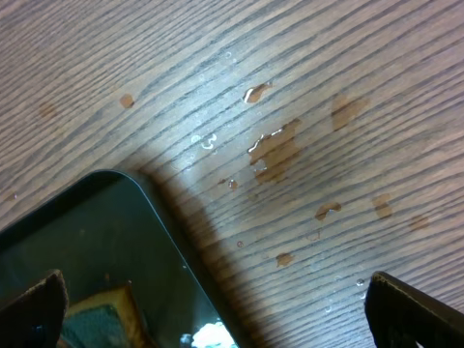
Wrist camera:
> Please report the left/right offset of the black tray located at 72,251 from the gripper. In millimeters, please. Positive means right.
-110
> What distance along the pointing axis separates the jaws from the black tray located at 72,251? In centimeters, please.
12.0
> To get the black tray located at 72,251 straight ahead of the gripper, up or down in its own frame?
down
